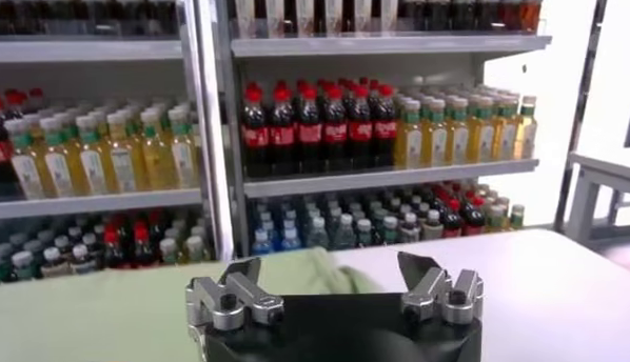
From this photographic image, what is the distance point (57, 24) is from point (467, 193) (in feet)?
3.898

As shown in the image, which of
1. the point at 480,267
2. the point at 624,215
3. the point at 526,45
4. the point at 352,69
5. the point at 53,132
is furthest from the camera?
the point at 624,215

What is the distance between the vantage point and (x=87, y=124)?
85.8 cm

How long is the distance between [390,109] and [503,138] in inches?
14.06

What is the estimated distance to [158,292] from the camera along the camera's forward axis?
1.191 ft

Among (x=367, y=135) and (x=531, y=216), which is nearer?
(x=367, y=135)

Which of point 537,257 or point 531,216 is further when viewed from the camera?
point 531,216

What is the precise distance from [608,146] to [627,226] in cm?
60.2

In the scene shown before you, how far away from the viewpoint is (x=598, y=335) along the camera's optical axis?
0.284 m

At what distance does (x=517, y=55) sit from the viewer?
122.9cm

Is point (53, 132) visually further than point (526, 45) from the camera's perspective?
No

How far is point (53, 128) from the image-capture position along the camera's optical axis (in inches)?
33.34

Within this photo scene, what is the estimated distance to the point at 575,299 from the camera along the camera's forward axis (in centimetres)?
32.8

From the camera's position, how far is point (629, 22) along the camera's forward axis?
5.133 ft

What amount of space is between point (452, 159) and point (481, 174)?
3.87 inches

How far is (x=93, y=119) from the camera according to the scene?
2.841ft

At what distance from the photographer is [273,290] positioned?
0.358 metres

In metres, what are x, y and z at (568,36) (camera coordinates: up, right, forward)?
(0.613, 1.074, 1.453)

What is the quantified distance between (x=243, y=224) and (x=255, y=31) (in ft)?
1.628

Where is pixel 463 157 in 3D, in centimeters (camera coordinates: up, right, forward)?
(6.9, 43.3, 100.9)

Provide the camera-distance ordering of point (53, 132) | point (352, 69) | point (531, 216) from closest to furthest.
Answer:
point (53, 132) < point (352, 69) < point (531, 216)

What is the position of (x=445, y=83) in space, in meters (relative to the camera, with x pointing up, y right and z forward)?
(0.365, 0.489, 1.303)

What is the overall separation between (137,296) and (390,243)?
795 millimetres
